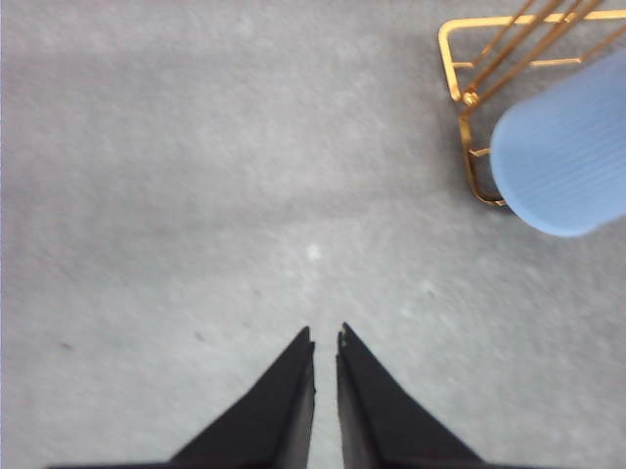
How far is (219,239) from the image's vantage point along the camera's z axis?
0.278 metres

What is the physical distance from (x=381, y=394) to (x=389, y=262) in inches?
8.03

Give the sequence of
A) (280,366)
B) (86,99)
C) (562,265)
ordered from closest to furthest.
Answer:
(280,366) → (86,99) → (562,265)

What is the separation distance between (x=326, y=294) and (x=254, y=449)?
21.0 centimetres

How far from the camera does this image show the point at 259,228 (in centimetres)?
28.3

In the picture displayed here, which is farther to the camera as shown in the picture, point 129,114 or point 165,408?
point 129,114

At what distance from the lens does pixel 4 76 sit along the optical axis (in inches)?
10.89

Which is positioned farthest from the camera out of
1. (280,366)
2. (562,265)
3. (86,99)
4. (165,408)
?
(562,265)

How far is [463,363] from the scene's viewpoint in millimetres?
286

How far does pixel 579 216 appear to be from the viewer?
238mm

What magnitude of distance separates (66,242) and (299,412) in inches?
9.23

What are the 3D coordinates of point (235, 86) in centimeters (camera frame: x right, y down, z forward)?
(-6.0, -9.8, 29.5)

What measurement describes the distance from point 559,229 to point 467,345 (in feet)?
0.304

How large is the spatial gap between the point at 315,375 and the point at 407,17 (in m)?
0.255

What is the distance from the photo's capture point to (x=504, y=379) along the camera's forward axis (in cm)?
28.8

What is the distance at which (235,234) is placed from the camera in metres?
0.280

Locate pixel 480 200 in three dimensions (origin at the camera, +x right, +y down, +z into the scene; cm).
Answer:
(10.6, -2.3, 30.5)

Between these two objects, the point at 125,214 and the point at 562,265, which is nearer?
the point at 125,214

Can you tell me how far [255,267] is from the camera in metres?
0.279

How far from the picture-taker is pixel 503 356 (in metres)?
0.290

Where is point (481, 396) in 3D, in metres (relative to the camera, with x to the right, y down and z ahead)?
(0.099, 0.104, 0.285)

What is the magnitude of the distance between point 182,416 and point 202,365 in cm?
3.0

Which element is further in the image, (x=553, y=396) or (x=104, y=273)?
(x=553, y=396)
